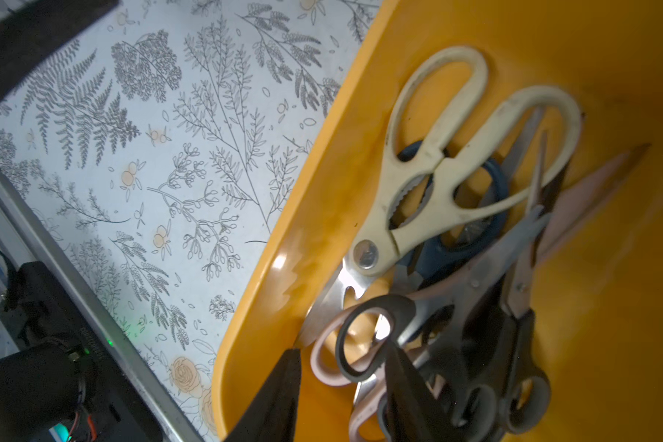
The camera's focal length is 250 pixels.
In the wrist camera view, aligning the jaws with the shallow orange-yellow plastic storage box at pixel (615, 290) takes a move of five inches to the right and zero inches up.
